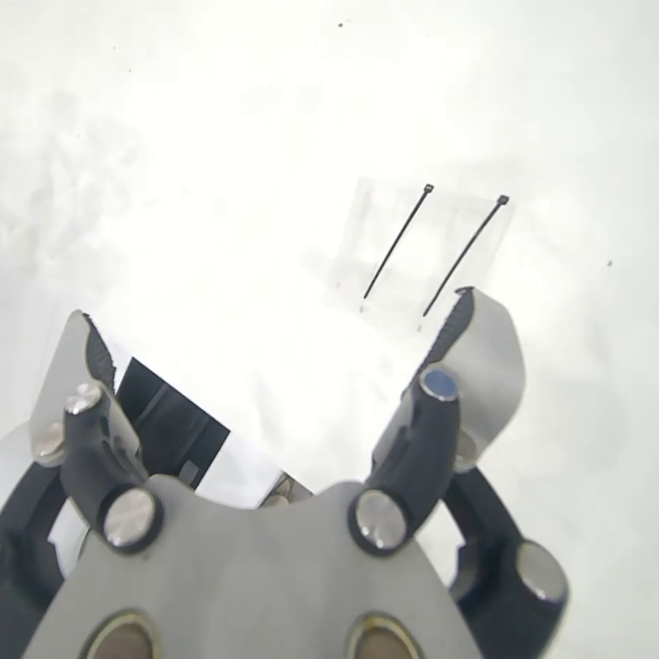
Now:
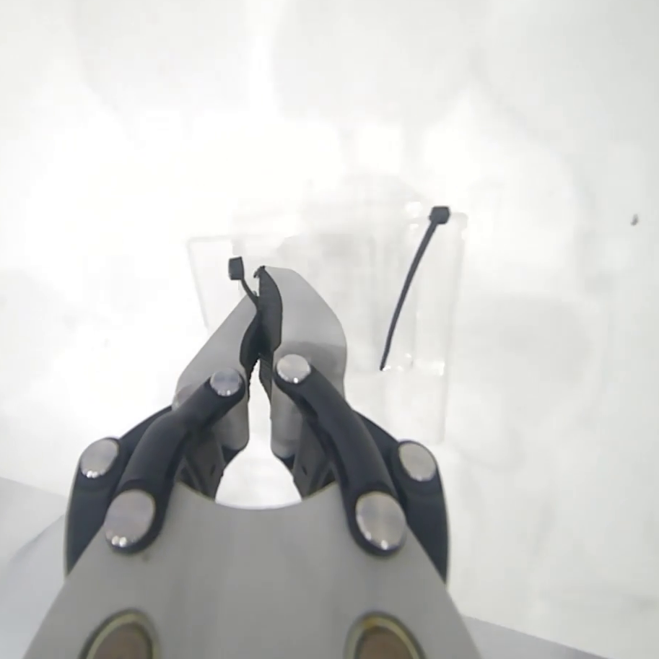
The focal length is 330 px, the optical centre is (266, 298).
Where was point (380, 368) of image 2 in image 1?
[422, 316]
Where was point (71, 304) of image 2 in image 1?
[235, 210]
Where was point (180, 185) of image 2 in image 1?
[349, 160]
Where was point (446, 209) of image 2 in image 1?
[506, 198]
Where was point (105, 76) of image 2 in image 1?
[336, 89]
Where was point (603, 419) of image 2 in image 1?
[560, 401]
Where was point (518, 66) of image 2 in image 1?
[564, 157]
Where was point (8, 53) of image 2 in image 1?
[287, 60]
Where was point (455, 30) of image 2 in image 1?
[536, 128]
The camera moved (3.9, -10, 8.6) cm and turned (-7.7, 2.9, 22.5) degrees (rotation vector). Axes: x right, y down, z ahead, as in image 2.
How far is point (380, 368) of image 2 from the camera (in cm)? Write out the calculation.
Match in image 1: (422, 316)
Lens distortion: small
Corrected for the turn = (422, 316) rotated by (7.7, -2.9, -22.5) degrees = (391, 215)
Disparity in y = 215 - 368 = -153 px
Pixels from centre = 215 - 298 = -83 px
Depth = (focal length · move down - pixels from centre · move ahead) / disparity = (330 · (-10) - (-83) · 8.6) / (-153) = (-3300 - (-713.8)) / (-153) = -2586.2 / (-153) = 16.9 cm
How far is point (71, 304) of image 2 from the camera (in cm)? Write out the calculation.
Match in image 1: (235, 210)
Lens distortion: small
Corrected for the turn = (235, 210) rotated by (7.7, -2.9, -22.5) degrees = (175, 184)
Disparity in y = 184 - 304 = -120 px
Pixels from centre = 184 - 298 = -114 px
Depth = (focal length · move down - pixels from centre · move ahead) / disparity = (330 · (-10) - (-114) · 8.6) / (-120) = (-3300 - (-980.4)) / (-120) = -2319.6 / (-120) = 19.3 cm
